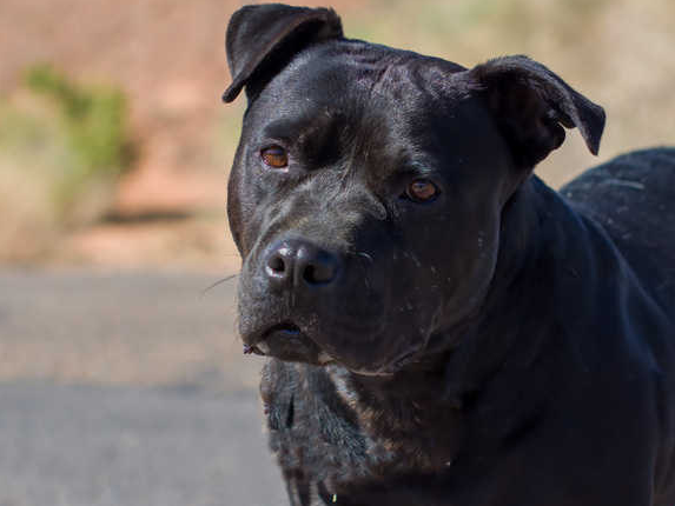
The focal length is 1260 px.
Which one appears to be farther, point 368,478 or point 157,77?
point 157,77

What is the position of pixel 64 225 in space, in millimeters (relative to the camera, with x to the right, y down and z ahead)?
(-3311, -338, 15405)

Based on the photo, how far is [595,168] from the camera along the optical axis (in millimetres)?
4259

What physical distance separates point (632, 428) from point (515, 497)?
12.4 inches

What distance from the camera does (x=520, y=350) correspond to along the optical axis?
2927 mm

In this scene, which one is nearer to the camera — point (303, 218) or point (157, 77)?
point (303, 218)

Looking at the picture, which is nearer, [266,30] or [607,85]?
[266,30]

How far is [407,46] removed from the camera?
1478 cm

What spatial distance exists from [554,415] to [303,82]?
0.99 metres

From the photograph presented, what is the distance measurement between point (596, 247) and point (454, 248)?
55 centimetres

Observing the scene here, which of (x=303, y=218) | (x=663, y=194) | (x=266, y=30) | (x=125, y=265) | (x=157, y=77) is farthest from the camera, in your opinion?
(x=157, y=77)

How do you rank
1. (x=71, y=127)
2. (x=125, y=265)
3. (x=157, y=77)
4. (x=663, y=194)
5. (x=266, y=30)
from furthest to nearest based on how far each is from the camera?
(x=157, y=77) > (x=71, y=127) > (x=125, y=265) > (x=663, y=194) > (x=266, y=30)

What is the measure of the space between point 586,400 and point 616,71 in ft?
37.4

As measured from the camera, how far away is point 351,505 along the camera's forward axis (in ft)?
9.79

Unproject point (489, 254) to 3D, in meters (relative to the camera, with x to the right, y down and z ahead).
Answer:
(0.35, 0.00, 2.91)

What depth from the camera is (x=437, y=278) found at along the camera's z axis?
111 inches

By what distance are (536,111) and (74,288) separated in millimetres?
9133

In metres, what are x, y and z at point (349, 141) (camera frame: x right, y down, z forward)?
(0.03, -0.26, 2.90)

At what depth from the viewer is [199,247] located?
14277 millimetres

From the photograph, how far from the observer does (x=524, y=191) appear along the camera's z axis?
310 centimetres

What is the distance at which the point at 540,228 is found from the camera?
3.09 m

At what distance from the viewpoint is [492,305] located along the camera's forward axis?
9.78ft

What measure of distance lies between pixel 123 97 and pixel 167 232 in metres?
3.56
